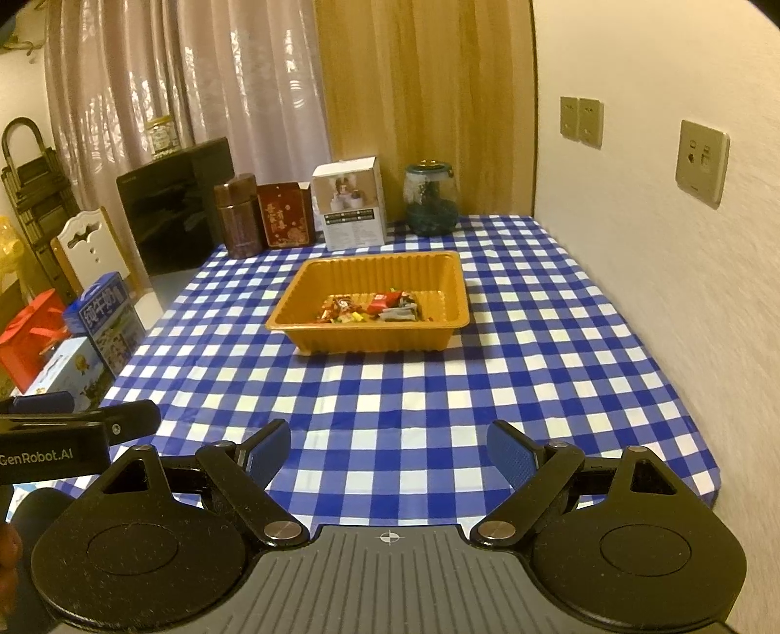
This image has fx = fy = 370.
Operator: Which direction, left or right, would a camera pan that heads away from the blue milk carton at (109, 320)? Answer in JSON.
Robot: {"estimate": "right"}
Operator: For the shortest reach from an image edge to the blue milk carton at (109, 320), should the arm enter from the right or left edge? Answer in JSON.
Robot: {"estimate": "left"}
